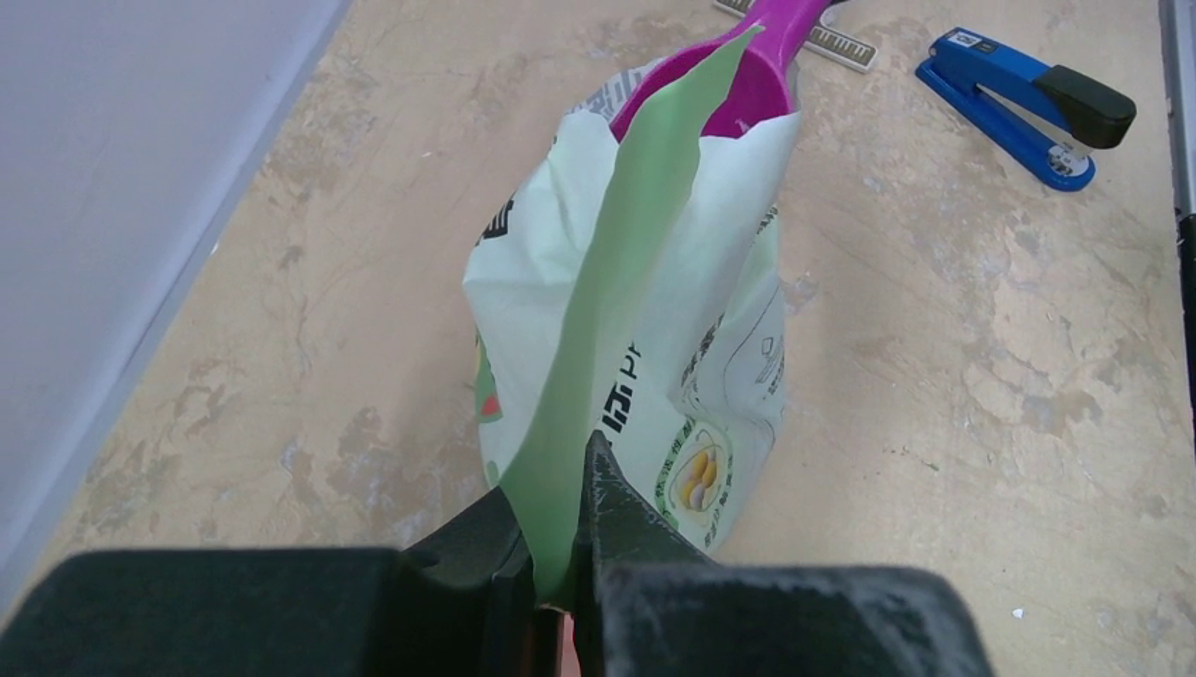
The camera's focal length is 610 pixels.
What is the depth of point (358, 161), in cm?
50.4
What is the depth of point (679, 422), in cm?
19.2
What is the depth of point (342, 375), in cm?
43.0
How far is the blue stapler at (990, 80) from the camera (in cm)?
43.8
